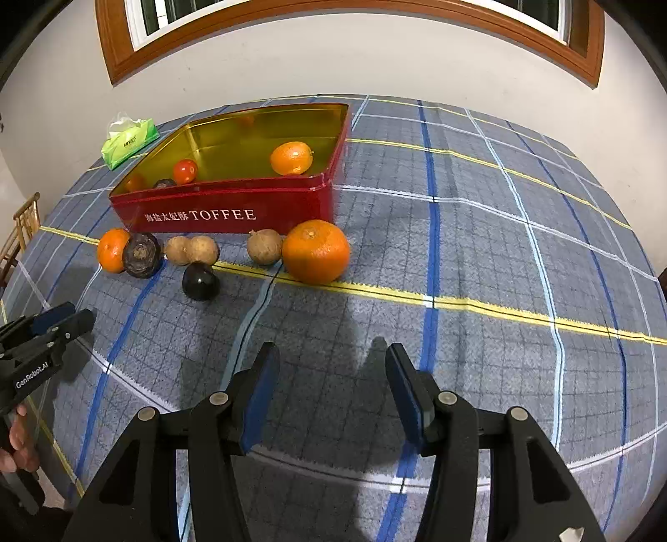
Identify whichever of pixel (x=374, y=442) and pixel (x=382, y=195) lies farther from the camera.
Pixel (x=382, y=195).
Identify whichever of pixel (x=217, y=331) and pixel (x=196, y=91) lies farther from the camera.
Pixel (x=196, y=91).
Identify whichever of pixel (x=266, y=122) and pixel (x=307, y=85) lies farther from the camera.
Pixel (x=307, y=85).
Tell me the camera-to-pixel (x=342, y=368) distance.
132 mm.
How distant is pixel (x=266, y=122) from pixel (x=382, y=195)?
189 mm.
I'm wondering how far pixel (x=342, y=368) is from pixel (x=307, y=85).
673 mm.
